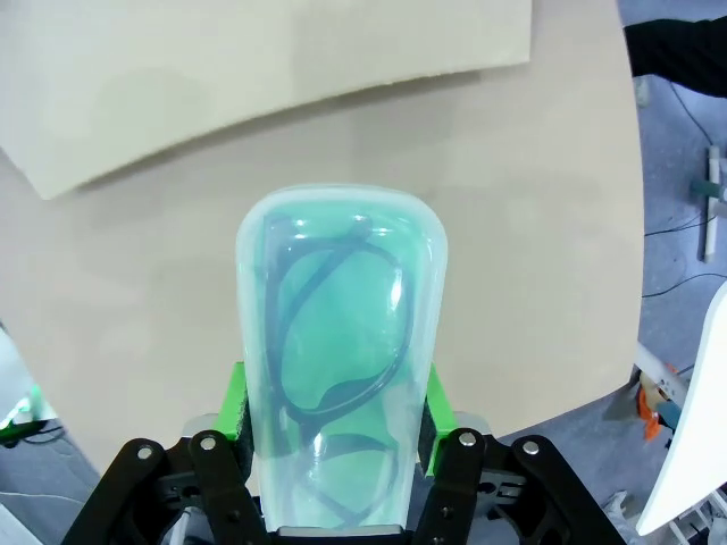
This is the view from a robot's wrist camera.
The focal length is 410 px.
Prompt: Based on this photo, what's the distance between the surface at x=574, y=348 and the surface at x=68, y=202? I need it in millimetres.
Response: 448 millimetres

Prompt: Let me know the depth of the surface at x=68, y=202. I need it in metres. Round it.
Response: 0.25 metres

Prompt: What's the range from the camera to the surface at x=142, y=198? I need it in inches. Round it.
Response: 10 inches

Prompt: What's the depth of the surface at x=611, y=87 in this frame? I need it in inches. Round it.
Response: 10 inches

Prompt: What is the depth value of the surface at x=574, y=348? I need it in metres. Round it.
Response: 0.35 metres

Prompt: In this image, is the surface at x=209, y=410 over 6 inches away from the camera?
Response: yes

